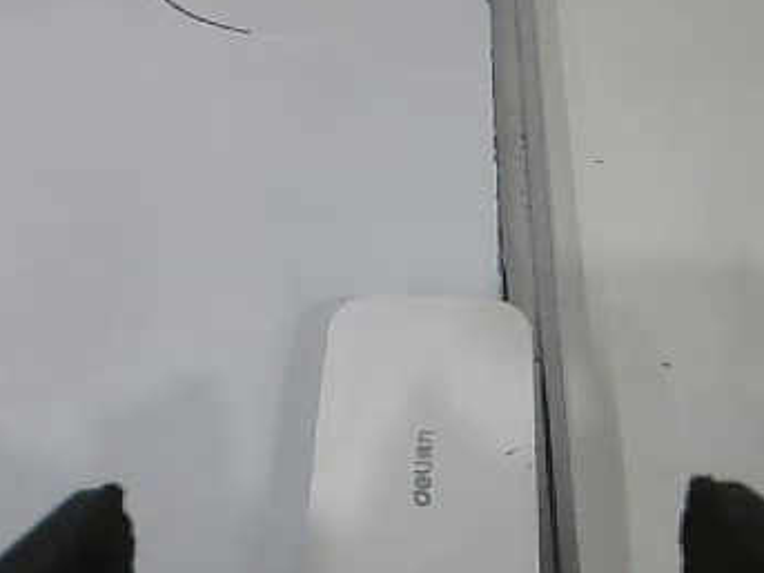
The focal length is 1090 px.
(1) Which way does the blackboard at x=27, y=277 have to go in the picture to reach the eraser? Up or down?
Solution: down
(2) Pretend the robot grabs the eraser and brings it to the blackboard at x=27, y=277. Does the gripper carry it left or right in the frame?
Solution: left
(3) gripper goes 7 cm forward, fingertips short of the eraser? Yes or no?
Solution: yes
